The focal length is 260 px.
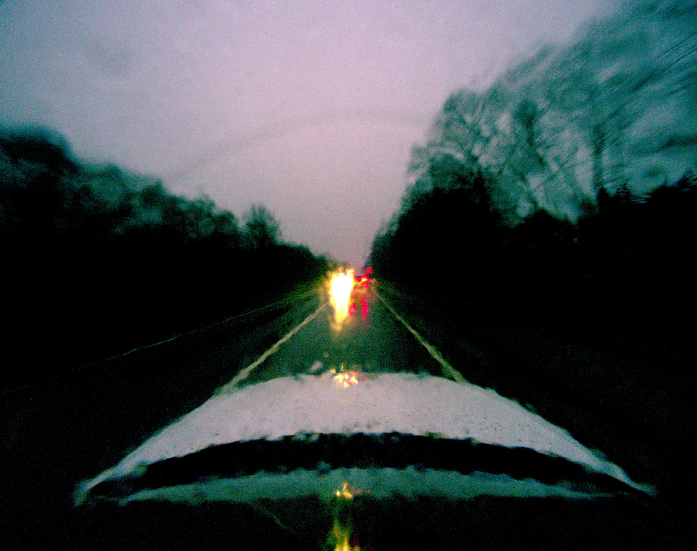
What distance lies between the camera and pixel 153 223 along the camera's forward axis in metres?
18.2

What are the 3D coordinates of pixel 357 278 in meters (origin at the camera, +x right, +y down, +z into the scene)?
(0.32, 0.32, 21.66)

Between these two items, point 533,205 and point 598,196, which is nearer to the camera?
point 598,196

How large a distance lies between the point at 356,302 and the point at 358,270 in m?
2.56

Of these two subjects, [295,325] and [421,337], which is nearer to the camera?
[421,337]

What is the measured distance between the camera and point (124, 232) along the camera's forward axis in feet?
62.6

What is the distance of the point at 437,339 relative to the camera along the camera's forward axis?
6506 mm

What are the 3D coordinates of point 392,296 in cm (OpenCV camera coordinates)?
(279, 154, 1840)

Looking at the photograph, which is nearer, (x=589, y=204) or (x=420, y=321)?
(x=420, y=321)

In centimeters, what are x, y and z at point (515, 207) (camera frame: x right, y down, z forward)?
(1376, -554, 2215)

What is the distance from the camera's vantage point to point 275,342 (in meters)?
6.19

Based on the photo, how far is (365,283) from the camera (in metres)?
21.6

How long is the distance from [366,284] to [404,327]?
14.0 meters

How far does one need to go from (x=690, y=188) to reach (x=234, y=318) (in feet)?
53.9

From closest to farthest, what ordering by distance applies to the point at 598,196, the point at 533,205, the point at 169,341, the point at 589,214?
the point at 169,341
the point at 589,214
the point at 598,196
the point at 533,205

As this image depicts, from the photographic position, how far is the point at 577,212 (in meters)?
17.6

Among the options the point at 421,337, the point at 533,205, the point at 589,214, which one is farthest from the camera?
the point at 533,205

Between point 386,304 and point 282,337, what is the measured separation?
7843 mm

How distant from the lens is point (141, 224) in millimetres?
19513

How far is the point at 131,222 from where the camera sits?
1935 cm

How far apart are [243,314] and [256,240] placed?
25081 millimetres

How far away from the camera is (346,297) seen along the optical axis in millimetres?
21561

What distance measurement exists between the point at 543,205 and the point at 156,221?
30888mm
